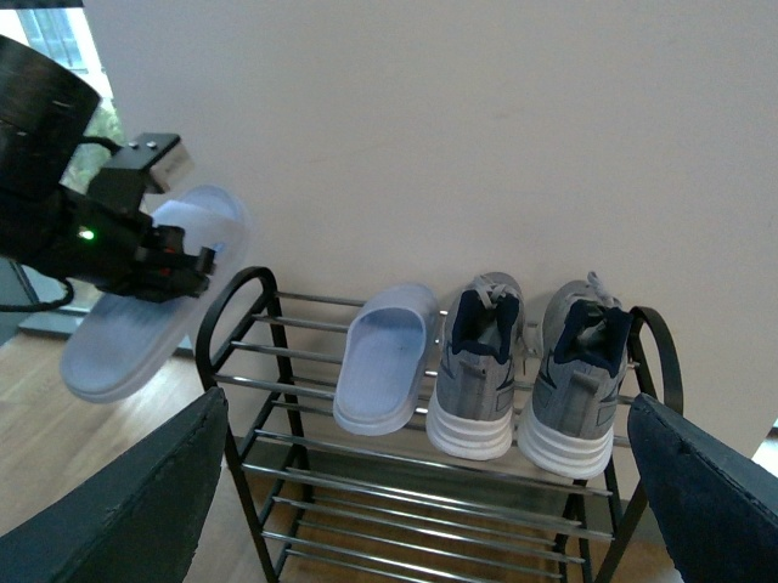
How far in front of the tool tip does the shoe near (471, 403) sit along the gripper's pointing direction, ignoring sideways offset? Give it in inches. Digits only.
10.4
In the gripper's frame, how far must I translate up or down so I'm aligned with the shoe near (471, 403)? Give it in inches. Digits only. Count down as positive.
9.5
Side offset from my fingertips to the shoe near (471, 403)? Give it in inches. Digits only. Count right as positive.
2.6
